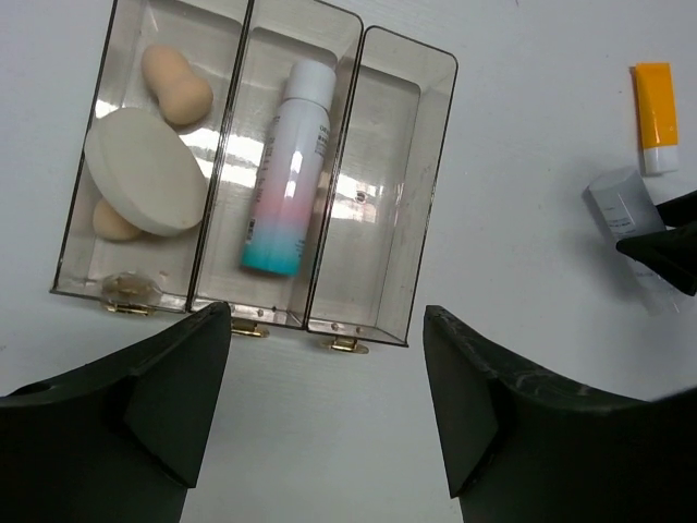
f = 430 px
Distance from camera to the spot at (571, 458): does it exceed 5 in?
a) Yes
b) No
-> b) No
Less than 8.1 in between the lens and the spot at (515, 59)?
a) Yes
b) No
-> b) No
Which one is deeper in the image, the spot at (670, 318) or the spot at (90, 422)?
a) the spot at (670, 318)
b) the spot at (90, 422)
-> a) the spot at (670, 318)
